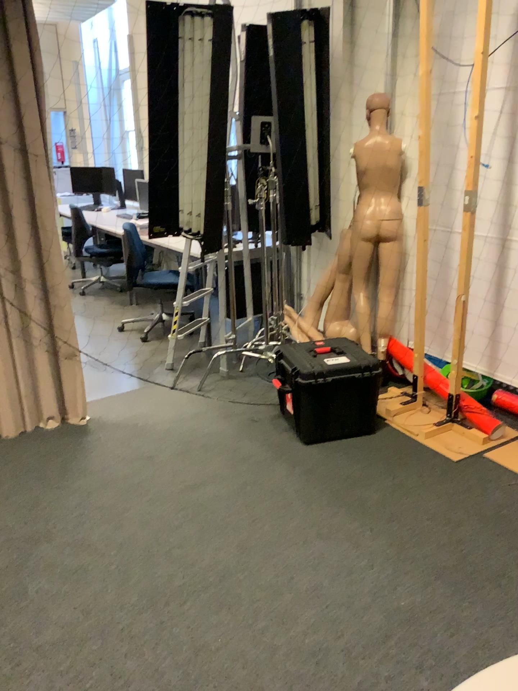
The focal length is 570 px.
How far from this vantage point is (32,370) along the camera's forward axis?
10.4 ft

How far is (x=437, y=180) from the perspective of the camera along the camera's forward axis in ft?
10.6

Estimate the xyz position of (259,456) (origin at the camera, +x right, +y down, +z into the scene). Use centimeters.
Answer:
(1, 60, 291)

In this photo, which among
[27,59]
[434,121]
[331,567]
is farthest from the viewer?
[434,121]

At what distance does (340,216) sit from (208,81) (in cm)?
138

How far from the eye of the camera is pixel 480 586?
201cm

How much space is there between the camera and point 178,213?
3.61 meters

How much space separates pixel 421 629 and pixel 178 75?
3004 millimetres

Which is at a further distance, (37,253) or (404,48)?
(404,48)

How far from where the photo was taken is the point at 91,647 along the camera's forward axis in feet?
5.94

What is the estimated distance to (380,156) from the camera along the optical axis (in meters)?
3.39

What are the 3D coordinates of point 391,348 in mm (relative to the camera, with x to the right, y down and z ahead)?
(828, 64, 3561)

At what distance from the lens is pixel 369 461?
2.83 meters

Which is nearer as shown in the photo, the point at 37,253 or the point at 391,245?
the point at 37,253

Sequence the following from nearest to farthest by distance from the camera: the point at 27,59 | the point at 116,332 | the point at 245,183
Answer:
1. the point at 27,59
2. the point at 245,183
3. the point at 116,332

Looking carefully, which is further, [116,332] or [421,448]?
[116,332]

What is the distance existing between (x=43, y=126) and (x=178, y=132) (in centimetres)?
83

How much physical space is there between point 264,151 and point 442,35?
4.28ft

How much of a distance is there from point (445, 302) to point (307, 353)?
867 mm

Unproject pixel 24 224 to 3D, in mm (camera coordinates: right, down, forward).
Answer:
(-1199, -584, 2943)

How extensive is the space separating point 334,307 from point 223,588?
2341 mm

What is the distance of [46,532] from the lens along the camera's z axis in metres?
2.37

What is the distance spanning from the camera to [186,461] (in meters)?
2.88
